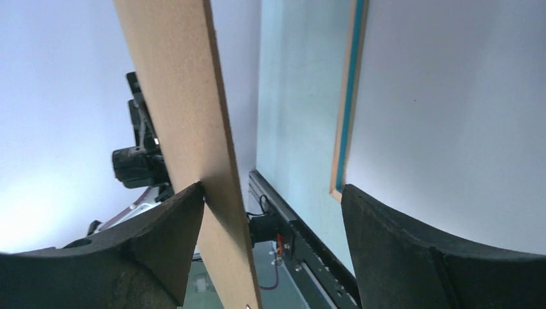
Question: From the wrist camera view, how far is the brown backing board seen at (175, 67) from the fingertips?
A. 3.5cm
B. 7.5cm
C. 16.2cm
D. 1.6cm
Answer: B

